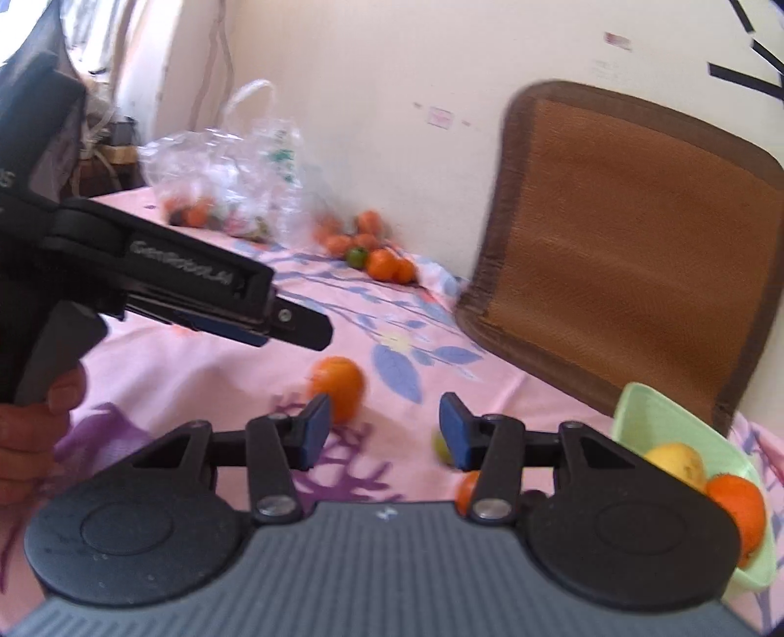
- In which direction, leftward or rightward from the camera, would a sideways sweep of the yellow fruit at (676, 458) bring it into contact with the orange fruit at (382, 264)?
- Leftward
- With a dark bar growing down from the image's top, would the orange fruit at (382, 264) stay uncovered longer than the yellow fruit at (676, 458)?
- No
- Moving the yellow fruit at (676, 458) the least distance sideways to touch a side border, which border, right or left, would it touch?
- Right
- If a radar at the camera scanned the scene, which of the orange fruit at (382, 264) or the yellow fruit at (676, 458) would give the longer echo delay?
- The orange fruit
